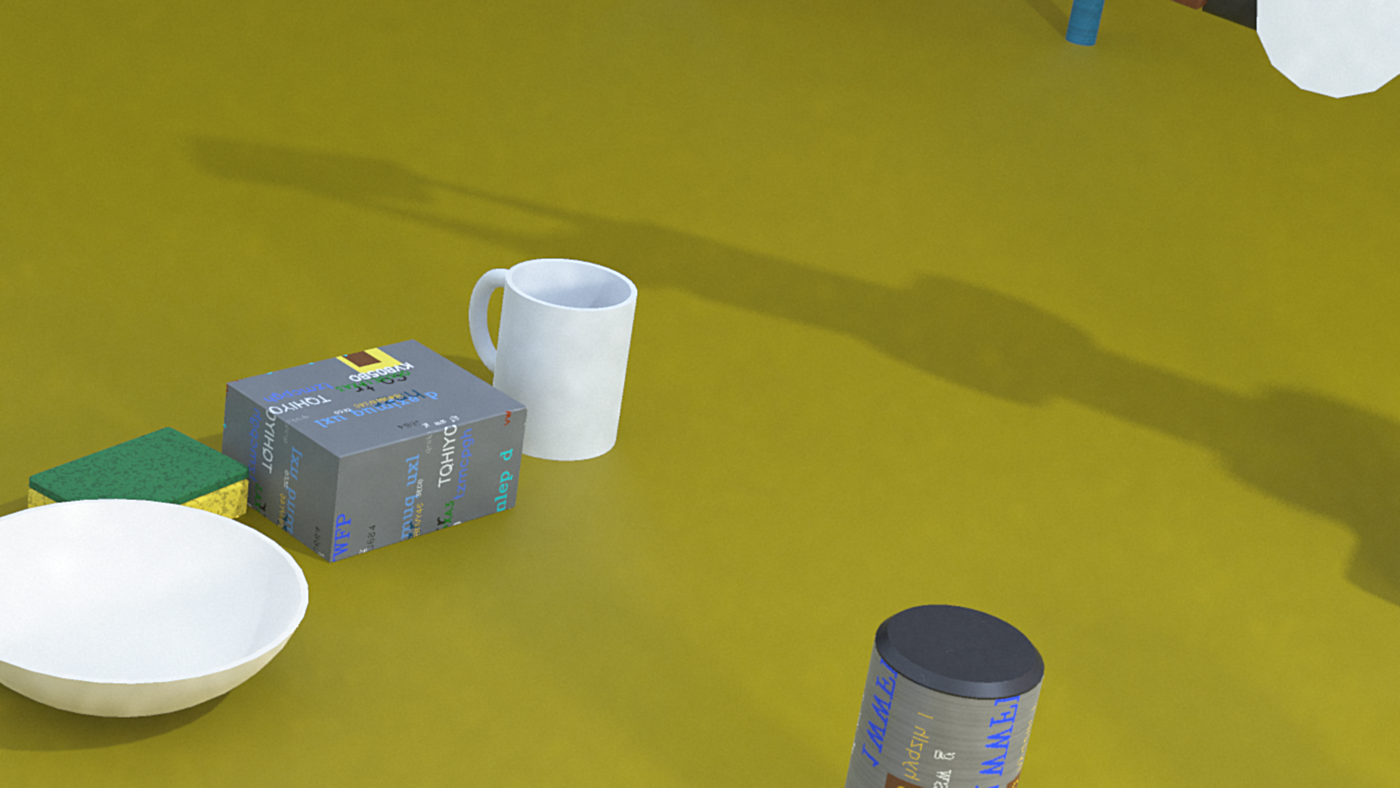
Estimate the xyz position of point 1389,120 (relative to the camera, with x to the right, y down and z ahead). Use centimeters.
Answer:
(61.3, -24.3, 216.3)

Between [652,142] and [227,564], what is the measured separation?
2.552 ft

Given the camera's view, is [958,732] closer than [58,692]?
Yes

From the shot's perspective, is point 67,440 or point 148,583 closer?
point 148,583

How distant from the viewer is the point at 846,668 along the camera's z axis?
114.8 cm

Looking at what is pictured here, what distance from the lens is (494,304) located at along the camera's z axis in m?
1.49

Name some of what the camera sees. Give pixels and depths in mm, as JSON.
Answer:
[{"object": "bowl", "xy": [139, 605], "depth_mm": 1095}, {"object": "box", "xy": [374, 447], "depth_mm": 1158}]

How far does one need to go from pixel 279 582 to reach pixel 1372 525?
0.64 m

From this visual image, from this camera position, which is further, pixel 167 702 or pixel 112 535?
pixel 112 535

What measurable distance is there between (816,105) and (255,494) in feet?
2.83

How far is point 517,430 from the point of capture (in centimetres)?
122.5

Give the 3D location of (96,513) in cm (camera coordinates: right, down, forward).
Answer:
(-27.3, 5.4, 110.2)

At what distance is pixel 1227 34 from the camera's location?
2.36 m

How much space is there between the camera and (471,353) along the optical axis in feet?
4.64

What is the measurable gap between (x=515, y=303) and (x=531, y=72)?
2.216ft

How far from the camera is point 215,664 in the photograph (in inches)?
41.84

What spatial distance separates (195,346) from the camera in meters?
1.37

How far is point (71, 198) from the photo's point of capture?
1.54 m
